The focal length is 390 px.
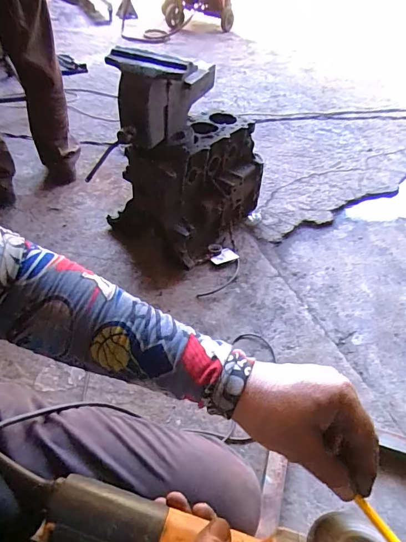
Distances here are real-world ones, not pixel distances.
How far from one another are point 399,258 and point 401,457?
756 mm

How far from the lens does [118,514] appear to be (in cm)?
30.1

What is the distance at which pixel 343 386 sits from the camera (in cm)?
29.0

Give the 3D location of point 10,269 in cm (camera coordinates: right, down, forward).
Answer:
(-15.6, -0.1, 31.5)

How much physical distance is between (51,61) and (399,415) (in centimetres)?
148.5

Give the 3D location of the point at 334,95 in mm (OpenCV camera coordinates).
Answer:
(848, -1126, 2504)

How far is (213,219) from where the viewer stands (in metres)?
1.261

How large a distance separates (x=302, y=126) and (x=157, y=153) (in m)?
1.369

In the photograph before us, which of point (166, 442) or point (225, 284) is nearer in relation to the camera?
point (166, 442)

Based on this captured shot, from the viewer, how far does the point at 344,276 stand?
4.178 feet

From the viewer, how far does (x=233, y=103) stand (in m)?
2.369

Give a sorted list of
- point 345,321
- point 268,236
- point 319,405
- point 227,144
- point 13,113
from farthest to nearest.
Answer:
point 13,113 → point 268,236 → point 227,144 → point 345,321 → point 319,405

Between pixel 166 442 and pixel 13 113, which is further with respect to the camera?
pixel 13 113

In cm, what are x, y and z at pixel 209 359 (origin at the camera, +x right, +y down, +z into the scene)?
(0.5, 6.8, 29.8)

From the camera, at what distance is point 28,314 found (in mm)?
314

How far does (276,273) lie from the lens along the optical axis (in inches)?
49.18

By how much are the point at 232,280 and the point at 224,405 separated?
90.2cm

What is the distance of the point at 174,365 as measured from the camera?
297 millimetres

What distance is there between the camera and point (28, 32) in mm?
1198

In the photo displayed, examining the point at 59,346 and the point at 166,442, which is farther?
the point at 166,442

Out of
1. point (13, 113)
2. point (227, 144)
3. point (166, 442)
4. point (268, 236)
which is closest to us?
point (166, 442)

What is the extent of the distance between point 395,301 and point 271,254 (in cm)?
40.7

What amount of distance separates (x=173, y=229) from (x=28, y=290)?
0.890m
